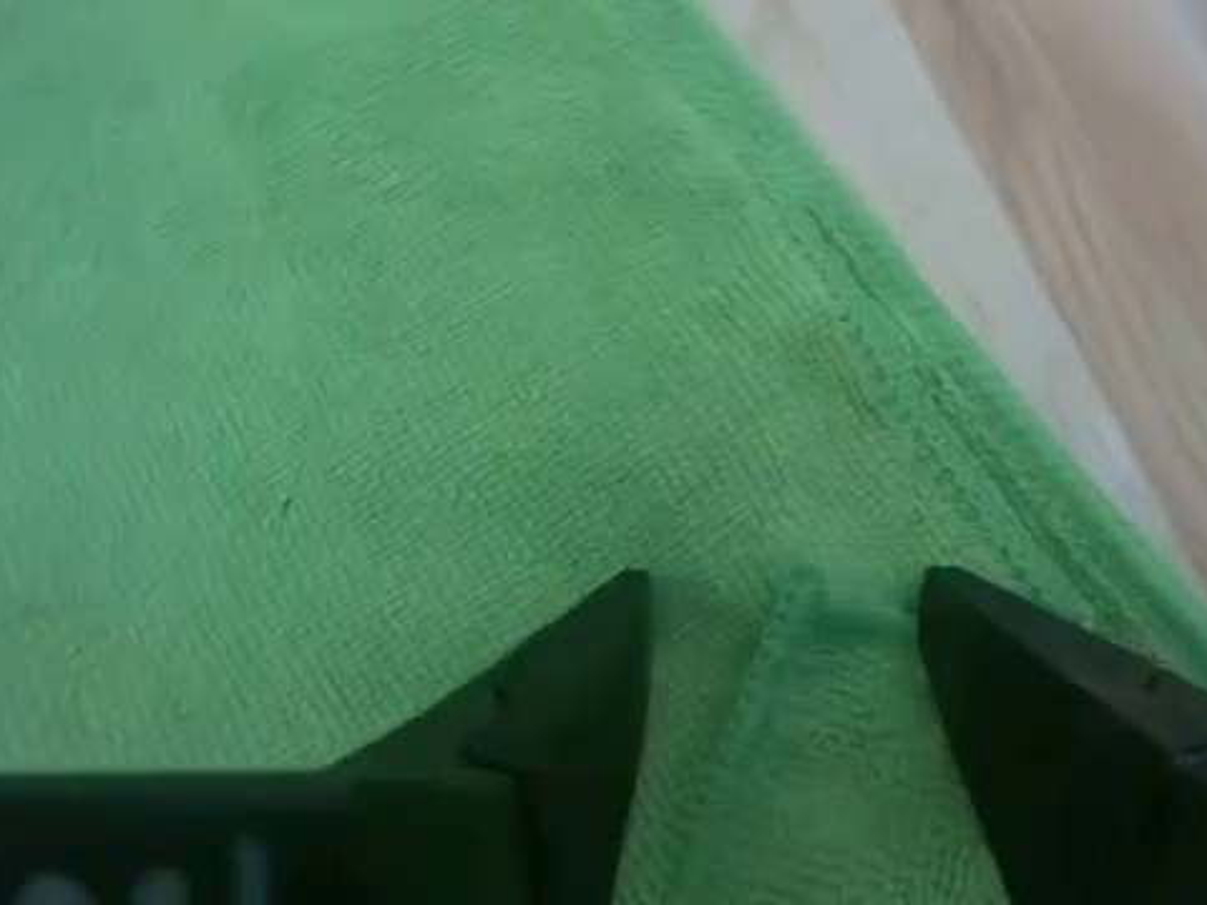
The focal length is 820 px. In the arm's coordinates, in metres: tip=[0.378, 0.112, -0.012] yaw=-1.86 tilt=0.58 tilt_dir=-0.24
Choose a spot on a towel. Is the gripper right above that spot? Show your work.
Towel: pixel (421, 318)
Going straight down, the gripper lands at: (790, 595)
Error right in the image: about -0.054 m
Error up in the image: about 0.041 m
Image right, in the arm's axes = (cos(yaw), sin(yaw)) = (cos(-1.86), sin(-1.86)) = (-0.285, -0.958)
Image up, in the arm's axes = (-sin(yaw), cos(yaw)) = (0.958, -0.285)
Move = error right * image right + error up * image up = -0.054 * (-0.285, -0.958) + 0.041 * (0.958, -0.285) = (0.055, 0.040) m
Target = tip + move = (0.378, 0.112) + (0.055, 0.040) = (0.433, 0.152) m
Length of the move = sqrt(0.055^2 + 0.040^2) = 0.068 m
Lined up (within 0.02 m)? 0.068 >= 0.02, so no
